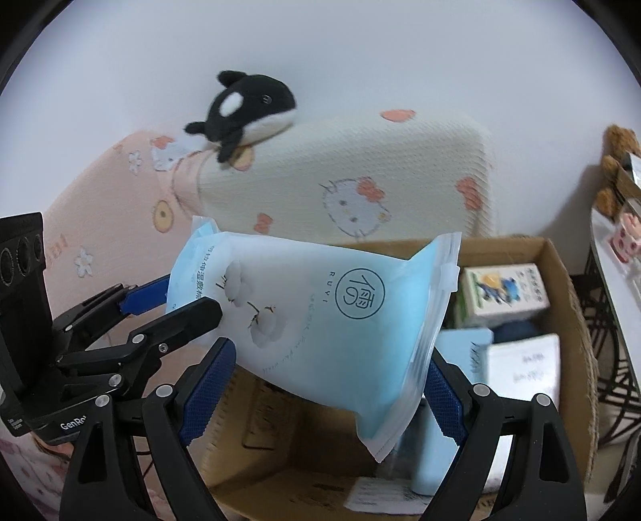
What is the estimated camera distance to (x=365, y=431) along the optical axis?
3.88 inches

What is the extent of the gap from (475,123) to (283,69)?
339 millimetres

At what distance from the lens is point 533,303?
0.16m

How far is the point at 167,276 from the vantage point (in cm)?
15.3

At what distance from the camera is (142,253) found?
0.44m

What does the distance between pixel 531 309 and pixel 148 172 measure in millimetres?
696

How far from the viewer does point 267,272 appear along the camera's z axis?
0.12m

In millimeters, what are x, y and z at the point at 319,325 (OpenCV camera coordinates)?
(-1, 25, 108)

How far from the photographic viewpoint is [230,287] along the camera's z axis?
0.429ft

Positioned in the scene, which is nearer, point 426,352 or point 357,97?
point 426,352

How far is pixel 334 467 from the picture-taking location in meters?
0.23

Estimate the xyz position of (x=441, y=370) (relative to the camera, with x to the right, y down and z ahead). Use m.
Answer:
(0.046, 0.039, 0.082)

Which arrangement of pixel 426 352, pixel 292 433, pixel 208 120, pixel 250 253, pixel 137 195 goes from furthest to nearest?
pixel 137 195 → pixel 208 120 → pixel 292 433 → pixel 250 253 → pixel 426 352

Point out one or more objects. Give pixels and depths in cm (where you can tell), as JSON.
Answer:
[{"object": "white pack", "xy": [525, 369]}, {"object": "small printed carton", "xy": [504, 293], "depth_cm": 17.4}, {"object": "open cardboard box", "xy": [560, 281]}, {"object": "packet", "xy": [333, 321], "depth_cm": 10.6}]

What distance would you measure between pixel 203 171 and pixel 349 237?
0.32m

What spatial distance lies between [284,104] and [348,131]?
11.0 centimetres

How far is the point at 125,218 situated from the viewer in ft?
1.33

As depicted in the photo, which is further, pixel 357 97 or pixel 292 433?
pixel 357 97
